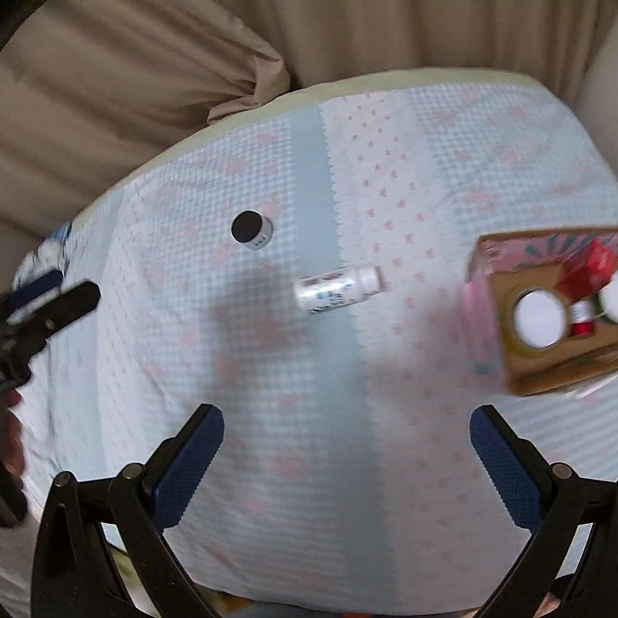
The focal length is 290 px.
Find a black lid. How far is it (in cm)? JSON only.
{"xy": [251, 229], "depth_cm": 40.2}
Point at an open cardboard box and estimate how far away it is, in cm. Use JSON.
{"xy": [578, 309], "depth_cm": 27.4}
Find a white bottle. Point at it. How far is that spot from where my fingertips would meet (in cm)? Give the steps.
Where the fingertips would meet: at (347, 405), depth ≈ 12.9 cm
White bottle: at (338, 289), depth ≈ 34.9 cm
Forward = object depth − fingertip depth = 34.9 − 12.9 = 22.0 cm
Right of the fingertips ≈ -0.9 cm
Down from the fingertips ≈ -7.9 cm
Straight-line distance = √(forward² + right² + down²) = √(22.0² + (-0.9)² + (-7.9)²) = 23.4 cm
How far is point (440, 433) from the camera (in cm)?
32.2
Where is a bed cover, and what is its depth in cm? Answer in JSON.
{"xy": [392, 190], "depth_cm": 40.4}
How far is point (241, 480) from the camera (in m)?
0.35
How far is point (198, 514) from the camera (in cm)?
35.0
